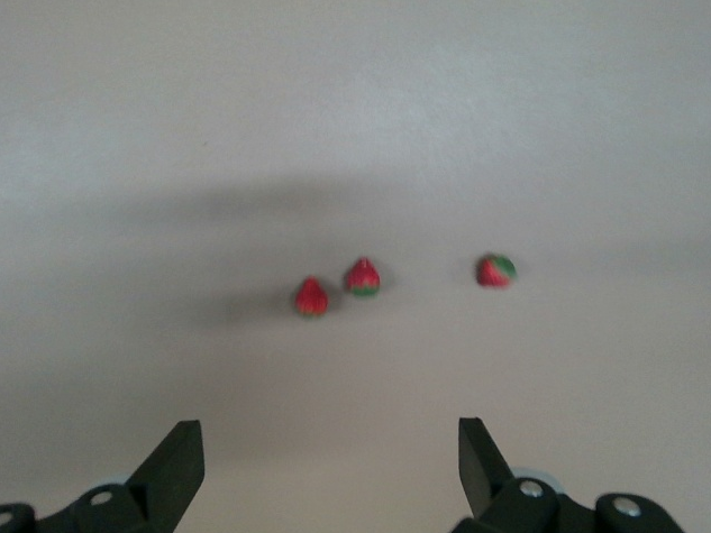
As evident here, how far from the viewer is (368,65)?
14.97 inches

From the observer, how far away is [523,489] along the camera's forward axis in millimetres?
102

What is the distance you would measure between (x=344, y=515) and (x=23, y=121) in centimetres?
52.0

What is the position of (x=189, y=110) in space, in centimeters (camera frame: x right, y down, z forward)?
(-14.9, -14.0, 39.0)

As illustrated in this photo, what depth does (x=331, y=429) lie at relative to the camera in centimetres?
47.2

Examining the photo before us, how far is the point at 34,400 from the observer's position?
46.1cm

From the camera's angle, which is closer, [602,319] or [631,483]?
[602,319]

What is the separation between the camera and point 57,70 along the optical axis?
0.38m

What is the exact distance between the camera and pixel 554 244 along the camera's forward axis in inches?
16.54

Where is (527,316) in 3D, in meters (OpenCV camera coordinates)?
(0.175, 0.052, 0.440)

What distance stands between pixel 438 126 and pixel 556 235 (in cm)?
15.6

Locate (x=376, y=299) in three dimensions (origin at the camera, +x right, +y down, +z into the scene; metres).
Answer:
(0.021, 0.033, 0.434)

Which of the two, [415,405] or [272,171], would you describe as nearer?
[272,171]

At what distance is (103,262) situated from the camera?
1.393 ft

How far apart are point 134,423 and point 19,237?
8.71 inches

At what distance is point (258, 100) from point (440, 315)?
0.879 feet

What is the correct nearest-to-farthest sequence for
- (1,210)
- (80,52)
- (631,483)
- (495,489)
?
(495,489) < (80,52) < (1,210) < (631,483)

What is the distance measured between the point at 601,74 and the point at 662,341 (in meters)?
0.28

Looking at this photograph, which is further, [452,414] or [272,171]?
[452,414]

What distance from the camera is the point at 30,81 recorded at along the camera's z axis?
38.4 cm

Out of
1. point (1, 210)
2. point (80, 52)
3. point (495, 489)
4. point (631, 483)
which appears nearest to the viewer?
point (495, 489)

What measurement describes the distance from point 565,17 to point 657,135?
5.38 inches

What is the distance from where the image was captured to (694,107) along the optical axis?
38.6 cm
